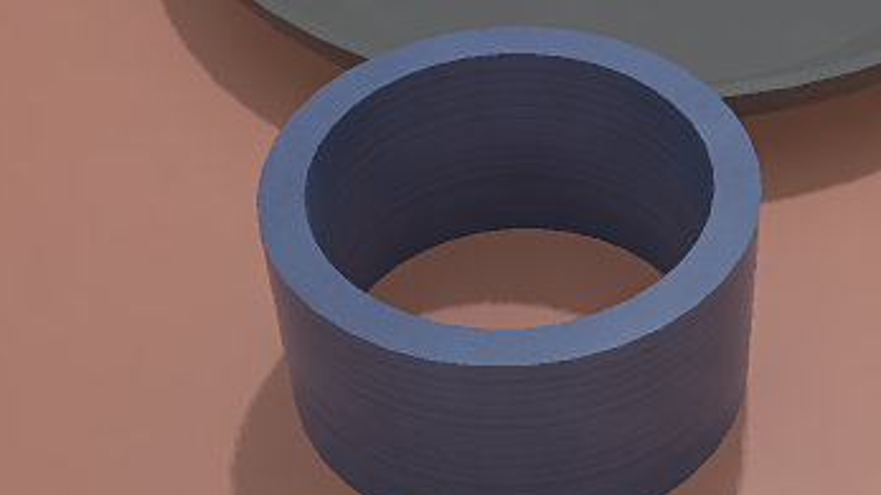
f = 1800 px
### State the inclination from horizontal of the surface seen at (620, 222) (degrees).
90

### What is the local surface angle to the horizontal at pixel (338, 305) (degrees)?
1

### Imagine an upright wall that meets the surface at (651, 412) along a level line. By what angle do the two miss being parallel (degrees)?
0

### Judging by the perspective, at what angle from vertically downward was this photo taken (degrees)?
46

